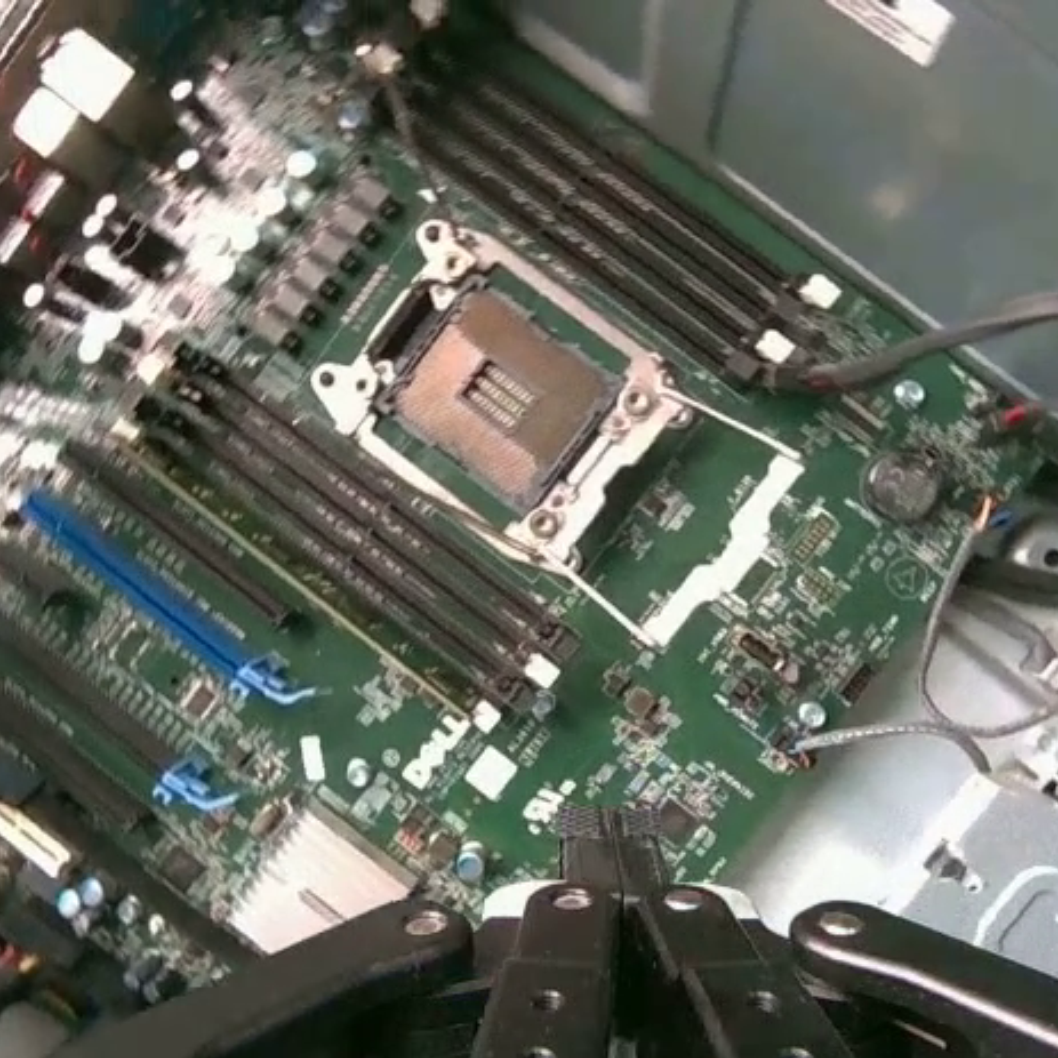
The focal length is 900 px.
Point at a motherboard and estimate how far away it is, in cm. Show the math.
Position in the image: (382, 515)
Edges: (118, 957), (684, 165)
Apparent size = √((684 - 118)² + (957 - 165)²) = 973 px
Actual size ≈ 31.1 cm
Depth = focal length × actual size / apparent size = 900 × 31.1 / 973 = 28.8 cm
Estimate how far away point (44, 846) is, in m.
0.28
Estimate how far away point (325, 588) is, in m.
0.28
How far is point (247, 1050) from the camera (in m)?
0.08
